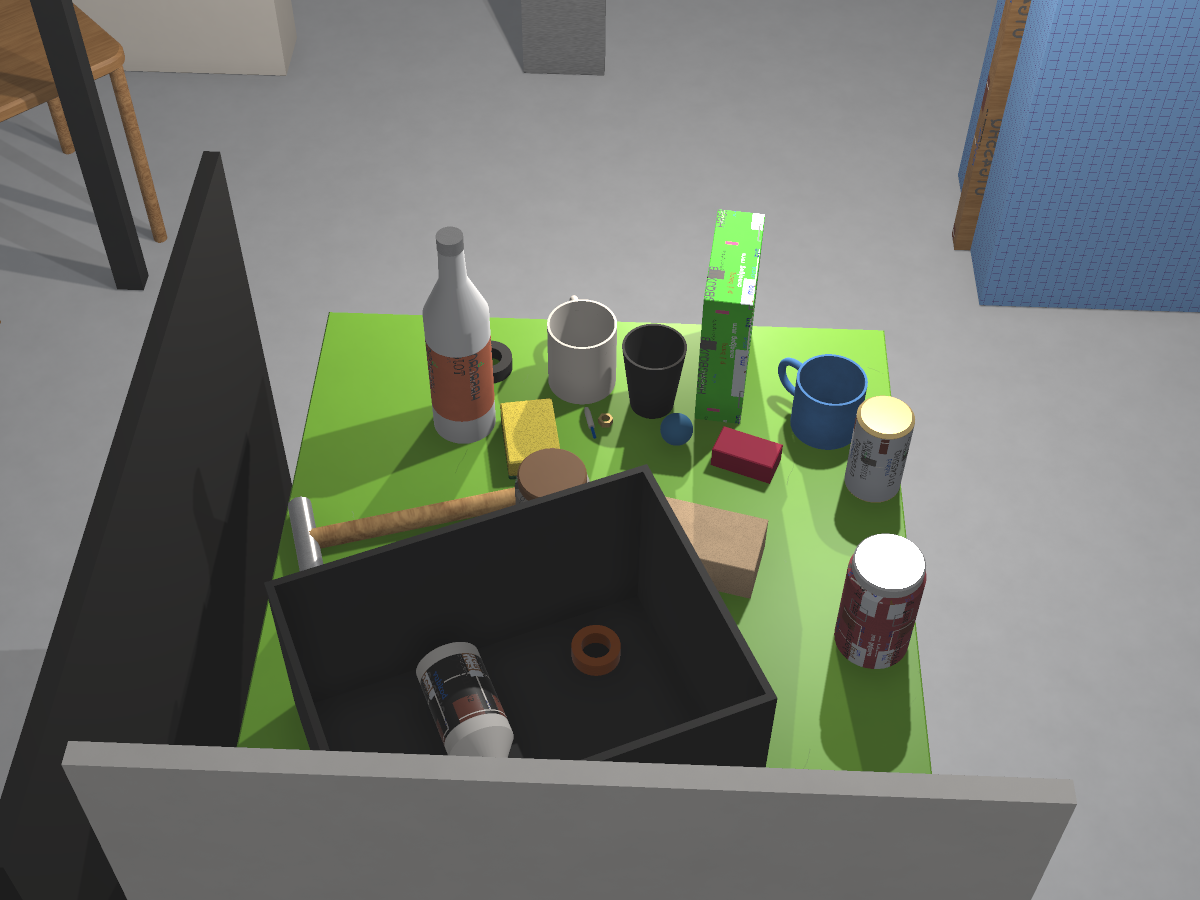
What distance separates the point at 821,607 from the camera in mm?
1795

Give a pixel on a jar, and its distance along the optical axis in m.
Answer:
(880, 601), 1.646 m

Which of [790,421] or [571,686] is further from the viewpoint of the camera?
[790,421]

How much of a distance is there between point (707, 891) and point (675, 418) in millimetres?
740

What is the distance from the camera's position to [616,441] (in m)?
1.953

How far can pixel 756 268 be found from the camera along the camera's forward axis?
6.096 feet

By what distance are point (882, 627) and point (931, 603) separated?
43.83 inches

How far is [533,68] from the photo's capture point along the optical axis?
3.705 m

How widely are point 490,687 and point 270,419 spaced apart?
728mm

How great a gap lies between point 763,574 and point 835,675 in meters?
0.151

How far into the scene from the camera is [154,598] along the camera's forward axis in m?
1.711

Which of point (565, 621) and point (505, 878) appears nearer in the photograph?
point (505, 878)

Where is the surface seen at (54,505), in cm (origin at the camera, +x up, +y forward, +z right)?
(-9.9, 287.7, -97.6)

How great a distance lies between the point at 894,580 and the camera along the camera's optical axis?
5.382 ft

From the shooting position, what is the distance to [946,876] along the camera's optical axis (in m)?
1.262

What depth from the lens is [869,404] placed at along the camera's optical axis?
1.831 m

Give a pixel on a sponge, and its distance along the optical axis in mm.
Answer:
(527, 430), 1921 mm

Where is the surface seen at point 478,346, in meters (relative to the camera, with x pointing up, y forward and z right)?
(0.118, 1.836, -0.139)

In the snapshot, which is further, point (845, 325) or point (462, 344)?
point (845, 325)
